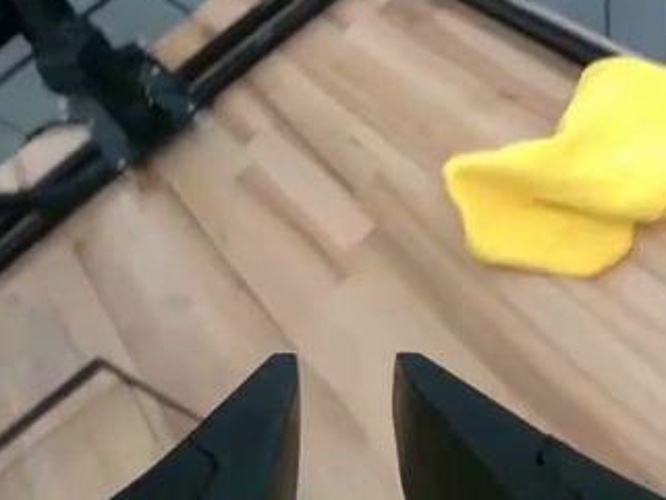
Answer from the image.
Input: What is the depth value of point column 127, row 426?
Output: 454 mm
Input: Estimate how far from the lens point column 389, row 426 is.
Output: 551 mm
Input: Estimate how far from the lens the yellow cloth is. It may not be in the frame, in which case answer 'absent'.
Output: 561 mm
